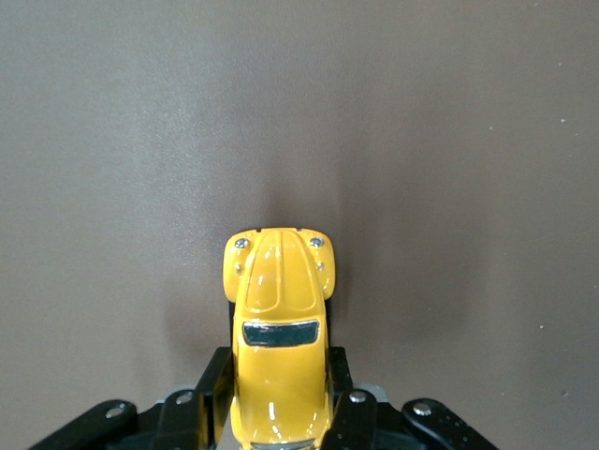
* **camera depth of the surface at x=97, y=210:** 6 inches
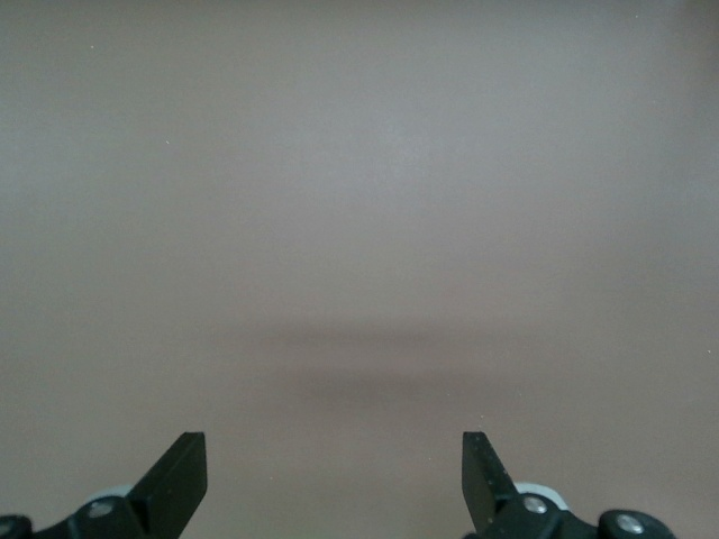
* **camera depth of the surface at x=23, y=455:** 28 inches
